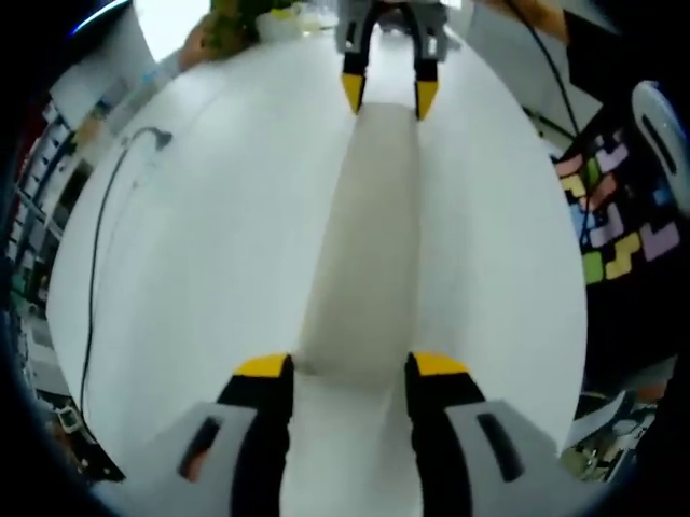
depth of point (x=513, y=218)	16 cm.
extra depth of point (x=205, y=166) over point (x=535, y=257)	6 cm.
point (x=199, y=287) depth	15 cm.
